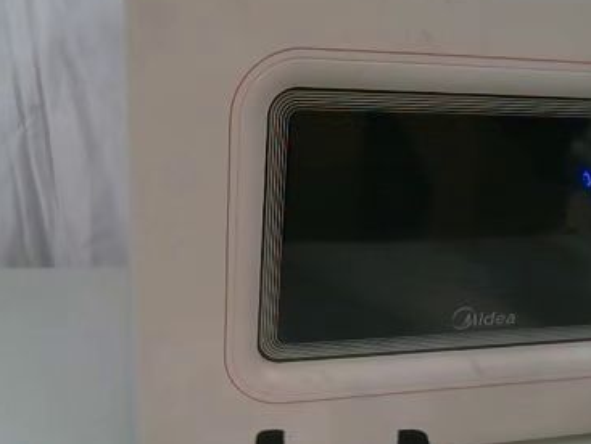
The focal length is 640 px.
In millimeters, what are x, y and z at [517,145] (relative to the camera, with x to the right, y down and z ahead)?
(100, -34, 286)

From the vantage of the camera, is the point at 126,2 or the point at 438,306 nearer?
the point at 126,2

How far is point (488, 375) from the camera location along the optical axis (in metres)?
0.32

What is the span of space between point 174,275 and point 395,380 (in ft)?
0.40

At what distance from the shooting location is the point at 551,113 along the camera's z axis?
0.28 m

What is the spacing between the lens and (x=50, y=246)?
626 millimetres

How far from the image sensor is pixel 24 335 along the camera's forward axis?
450 millimetres

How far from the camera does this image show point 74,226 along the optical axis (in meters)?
0.62

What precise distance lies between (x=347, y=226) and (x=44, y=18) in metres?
0.40

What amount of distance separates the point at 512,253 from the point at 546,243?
1.8 cm

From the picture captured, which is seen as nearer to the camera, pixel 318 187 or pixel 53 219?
pixel 318 187

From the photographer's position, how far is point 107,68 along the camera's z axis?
577mm

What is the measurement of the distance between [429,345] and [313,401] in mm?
64

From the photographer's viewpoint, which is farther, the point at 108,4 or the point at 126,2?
the point at 108,4

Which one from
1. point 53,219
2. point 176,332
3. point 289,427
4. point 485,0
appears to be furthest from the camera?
point 53,219

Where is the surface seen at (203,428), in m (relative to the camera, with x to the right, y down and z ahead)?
(-0.043, 0.096, 0.294)

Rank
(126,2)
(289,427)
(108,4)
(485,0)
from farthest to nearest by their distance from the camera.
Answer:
(108,4), (289,427), (485,0), (126,2)

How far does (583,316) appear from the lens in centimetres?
33.1

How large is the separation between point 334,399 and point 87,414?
0.16m

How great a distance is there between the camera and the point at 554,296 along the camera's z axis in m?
0.32

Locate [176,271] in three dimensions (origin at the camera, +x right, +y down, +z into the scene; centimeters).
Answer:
(-4.9, 2.0, 26.3)

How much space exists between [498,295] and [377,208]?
84mm

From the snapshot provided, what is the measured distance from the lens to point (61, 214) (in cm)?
61.7
